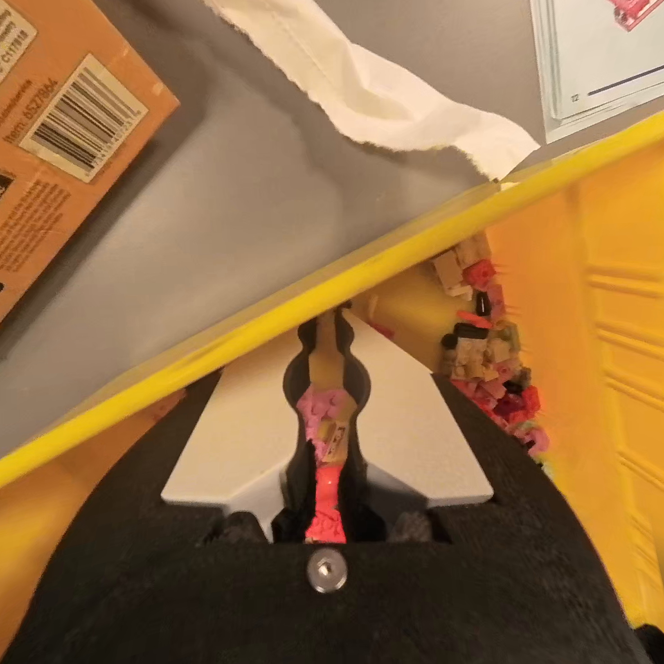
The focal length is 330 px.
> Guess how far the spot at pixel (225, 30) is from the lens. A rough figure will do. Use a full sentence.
The estimated depth of the spot at pixel (225, 30) from the camera is 0.13m.
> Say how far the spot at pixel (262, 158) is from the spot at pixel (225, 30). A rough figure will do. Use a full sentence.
The distance of the spot at pixel (262, 158) from the spot at pixel (225, 30) is about 0.04m.
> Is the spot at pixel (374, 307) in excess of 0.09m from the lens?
Yes
